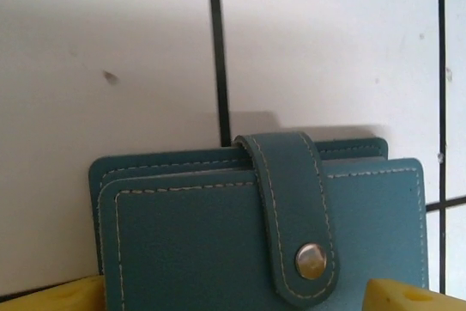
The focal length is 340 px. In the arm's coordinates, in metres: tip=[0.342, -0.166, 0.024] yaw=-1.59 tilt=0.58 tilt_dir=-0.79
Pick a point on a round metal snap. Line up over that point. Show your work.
Round metal snap: pixel (311, 260)
Going straight down, the gripper lands at: (240, 294)
Gap right in the picture ≈ 0.012 m
Gap up in the picture ≈ 0.012 m
Picture right, in the arm's axes = (cos(yaw), sin(yaw)) = (cos(-1.59), sin(-1.59)) = (-0.019, -1.000)
Picture up, in the arm's axes = (-sin(yaw), cos(yaw)) = (1.000, -0.019)
Move = gap right * picture right + gap up * picture up = 0.012 * (-0.019, -1.000) + 0.012 * (1.000, -0.019) = (0.012, -0.012) m
Goal = tip + move = (0.342, -0.166) + (0.012, -0.012) = (0.354, -0.178) m
Length of the move = sqrt(0.012^2 + (-0.012)^2) = 0.017 m
Lined up to begin with (within 0.02 m)? 0.017 < 0.02, so yes
